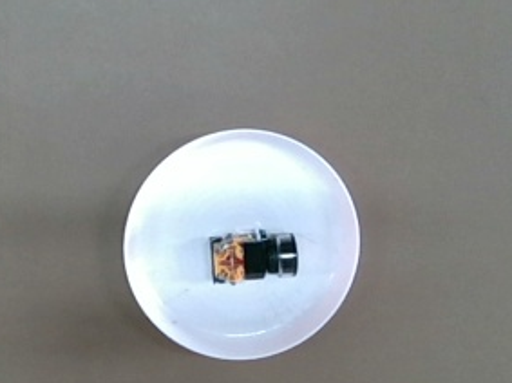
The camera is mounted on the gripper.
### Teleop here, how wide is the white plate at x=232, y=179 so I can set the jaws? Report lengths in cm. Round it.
18cm

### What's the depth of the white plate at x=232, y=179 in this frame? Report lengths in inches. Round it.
22in

